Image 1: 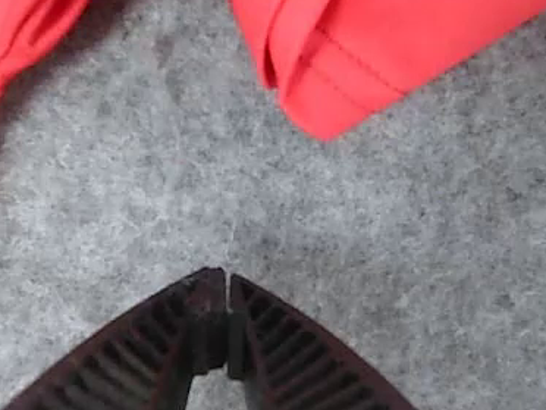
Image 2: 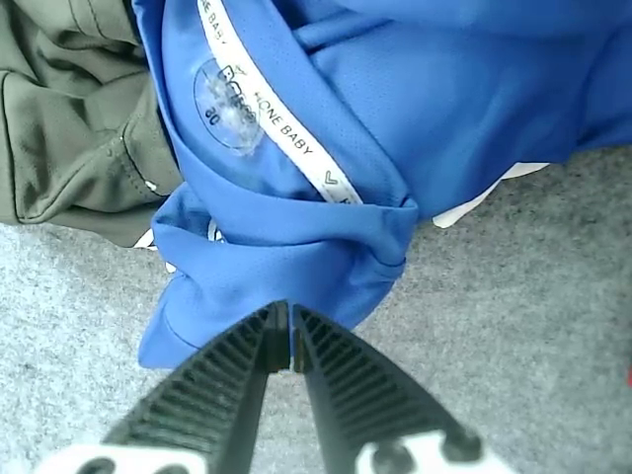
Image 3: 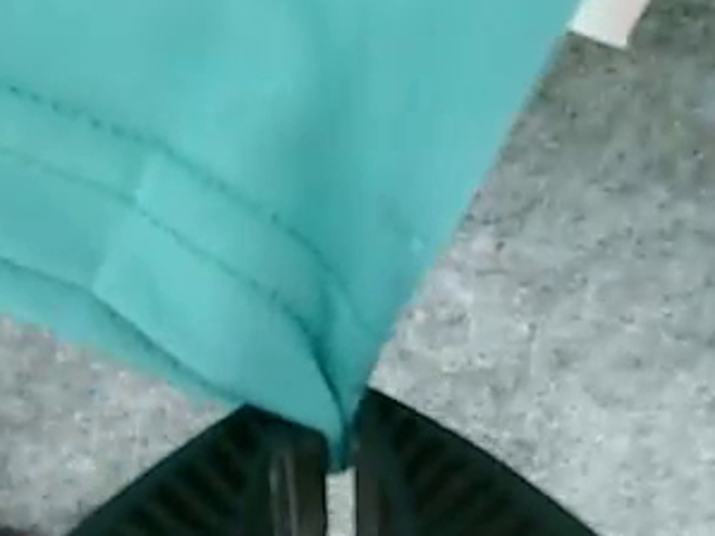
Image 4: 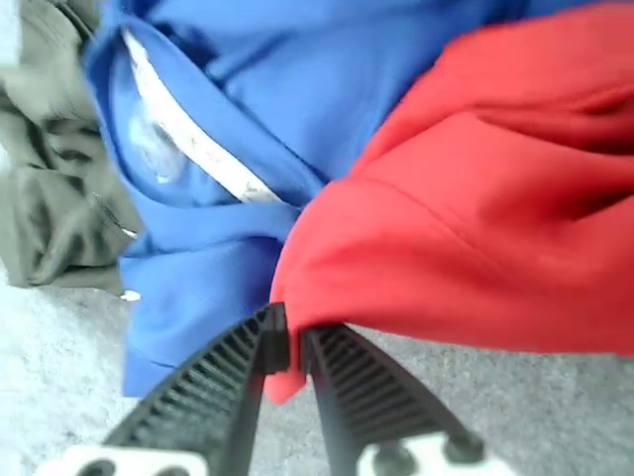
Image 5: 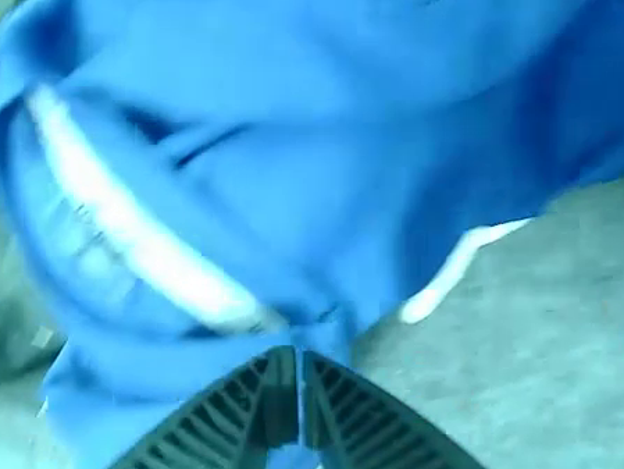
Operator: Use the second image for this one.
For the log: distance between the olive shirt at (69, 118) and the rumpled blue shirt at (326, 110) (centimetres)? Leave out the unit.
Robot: 11.5
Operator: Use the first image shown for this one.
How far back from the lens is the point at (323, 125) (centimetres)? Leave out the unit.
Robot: 12.7
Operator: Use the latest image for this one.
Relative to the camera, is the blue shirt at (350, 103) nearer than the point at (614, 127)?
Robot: yes
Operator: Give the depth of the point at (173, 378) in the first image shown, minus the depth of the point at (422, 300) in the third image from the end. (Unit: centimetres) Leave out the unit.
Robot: -6.1
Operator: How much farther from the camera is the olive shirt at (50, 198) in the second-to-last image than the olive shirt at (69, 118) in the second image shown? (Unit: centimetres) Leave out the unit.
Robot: 3.3
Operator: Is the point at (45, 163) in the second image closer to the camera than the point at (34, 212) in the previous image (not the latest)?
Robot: yes
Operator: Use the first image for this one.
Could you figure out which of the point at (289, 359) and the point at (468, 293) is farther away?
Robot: point at (468, 293)
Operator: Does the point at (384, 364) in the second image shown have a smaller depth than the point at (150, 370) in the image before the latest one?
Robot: yes
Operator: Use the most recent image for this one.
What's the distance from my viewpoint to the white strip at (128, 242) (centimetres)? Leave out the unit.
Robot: 17.2
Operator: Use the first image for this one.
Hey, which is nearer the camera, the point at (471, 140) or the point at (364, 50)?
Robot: point at (364, 50)
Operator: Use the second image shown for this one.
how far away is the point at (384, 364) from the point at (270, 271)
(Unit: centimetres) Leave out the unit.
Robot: 5.1
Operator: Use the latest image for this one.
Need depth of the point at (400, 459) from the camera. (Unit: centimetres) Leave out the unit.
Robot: 9.3
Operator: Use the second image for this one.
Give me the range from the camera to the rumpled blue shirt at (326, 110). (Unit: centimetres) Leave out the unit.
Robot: 14.4
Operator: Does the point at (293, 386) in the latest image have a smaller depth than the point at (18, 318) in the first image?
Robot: yes
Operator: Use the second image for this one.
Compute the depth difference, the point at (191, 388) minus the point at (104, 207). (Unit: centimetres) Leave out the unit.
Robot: -9.9
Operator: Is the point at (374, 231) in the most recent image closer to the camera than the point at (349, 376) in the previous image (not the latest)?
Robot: no
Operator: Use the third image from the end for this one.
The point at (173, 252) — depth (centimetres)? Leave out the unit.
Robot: 13.6
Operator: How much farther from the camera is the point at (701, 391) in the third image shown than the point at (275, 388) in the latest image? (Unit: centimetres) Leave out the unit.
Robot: 6.8
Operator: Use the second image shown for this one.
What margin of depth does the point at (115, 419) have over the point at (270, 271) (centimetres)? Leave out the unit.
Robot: 12.1
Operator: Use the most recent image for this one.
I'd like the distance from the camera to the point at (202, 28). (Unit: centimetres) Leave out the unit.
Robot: 15.6
